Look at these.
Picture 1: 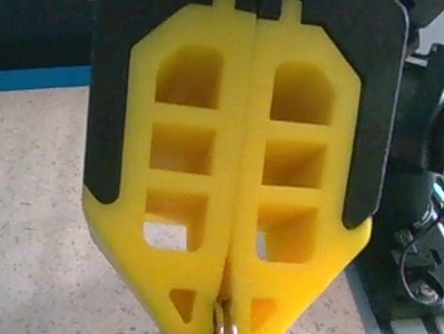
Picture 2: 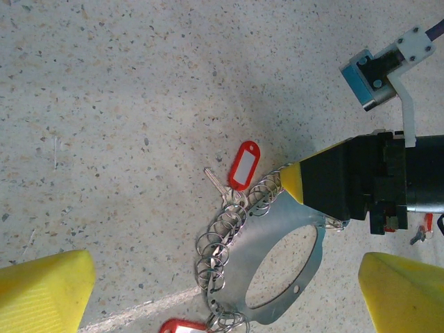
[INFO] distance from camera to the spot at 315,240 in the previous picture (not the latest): 4.0 in.
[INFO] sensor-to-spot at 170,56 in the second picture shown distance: 8.3 in.
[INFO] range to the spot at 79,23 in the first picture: 26.7 in.
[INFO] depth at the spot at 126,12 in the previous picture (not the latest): 3.7 in.
